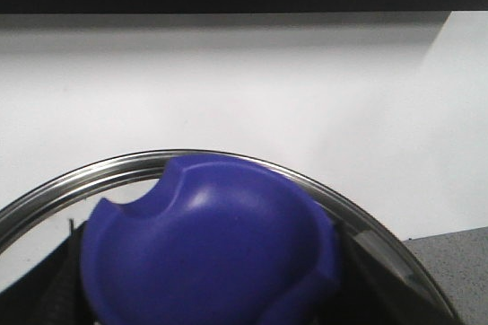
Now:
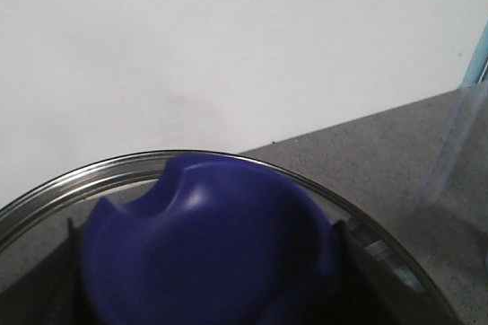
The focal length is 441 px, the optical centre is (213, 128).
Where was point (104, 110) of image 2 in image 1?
hidden
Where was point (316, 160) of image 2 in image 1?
[456, 263]
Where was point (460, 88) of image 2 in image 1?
out of view
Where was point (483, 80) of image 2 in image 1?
out of view
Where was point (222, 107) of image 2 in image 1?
[364, 200]
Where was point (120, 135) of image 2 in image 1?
hidden
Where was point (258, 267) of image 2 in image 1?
moved
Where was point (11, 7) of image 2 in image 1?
[213, 108]
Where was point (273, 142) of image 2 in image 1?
[409, 238]
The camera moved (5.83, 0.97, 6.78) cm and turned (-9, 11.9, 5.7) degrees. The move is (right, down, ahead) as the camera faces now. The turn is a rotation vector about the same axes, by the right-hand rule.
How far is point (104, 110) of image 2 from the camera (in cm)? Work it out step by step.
In image 1: hidden, so can't triangulate
Depth ≈ 40.1 cm
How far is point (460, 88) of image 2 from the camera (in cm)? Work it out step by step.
In image 1: out of view, so can't triangulate
Depth ≈ 69.9 cm
